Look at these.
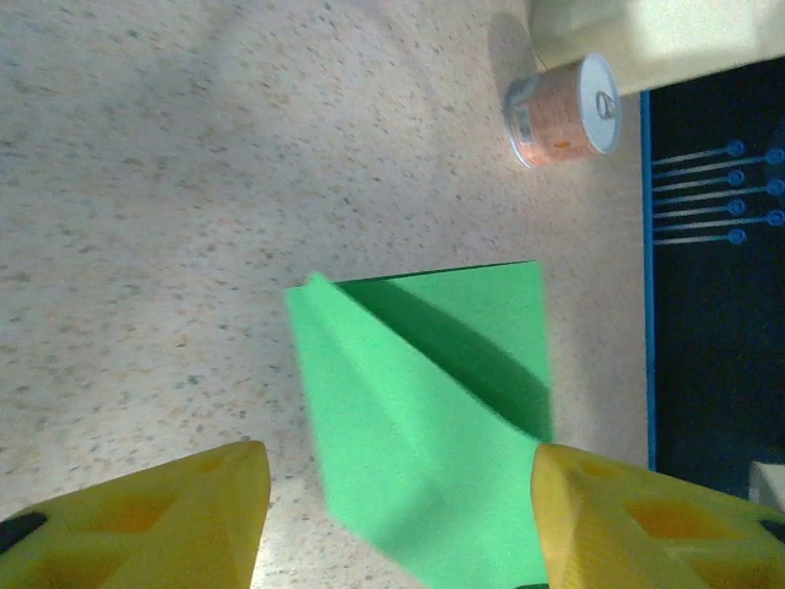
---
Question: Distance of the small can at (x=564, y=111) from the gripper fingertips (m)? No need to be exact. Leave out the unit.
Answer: 0.33

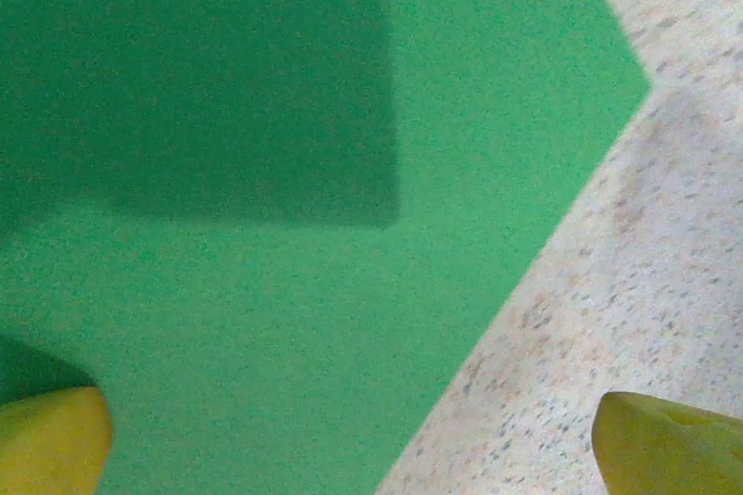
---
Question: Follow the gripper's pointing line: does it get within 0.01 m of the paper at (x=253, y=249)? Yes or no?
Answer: No.

